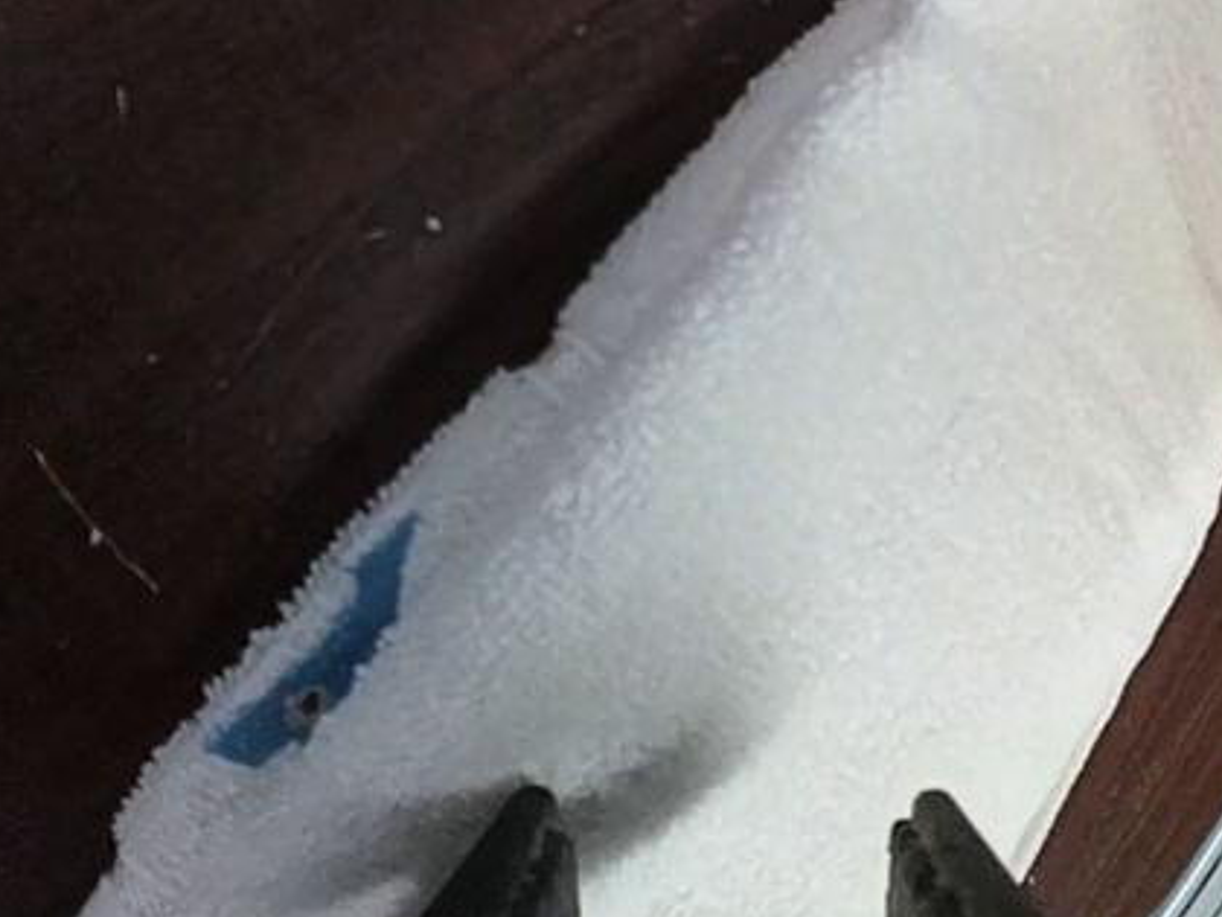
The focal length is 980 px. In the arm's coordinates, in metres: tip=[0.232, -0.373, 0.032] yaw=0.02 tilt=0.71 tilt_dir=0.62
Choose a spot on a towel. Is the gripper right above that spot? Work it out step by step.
Towel: pixel (824, 534)
Spot straight below the gripper: (653, 778)
Offset right in the image ≈ 0.025 m
Offset up in the image ≈ 0.027 m
Image right, in the arm's axes = (cos(yaw), sin(yaw)) = (cos(0.02), sin(0.02)) = (1.000, 0.020)
Image up, in the arm's axes = (-sin(yaw), cos(yaw)) = (-0.020, 1.000)
Move = offset right × image right + offset up × image up = 0.025 × (1.000, 0.020) + 0.027 × (-0.020, 1.000) = (0.024, 0.028) m
Target = tip + move = (0.232, -0.373) + (0.024, 0.028) = (0.256, -0.345) m
Distance to move = √(0.024² + 0.028²) = 0.037 m
Lined up (within 0.02 m)? 0.037 ≥ 0.02, so no
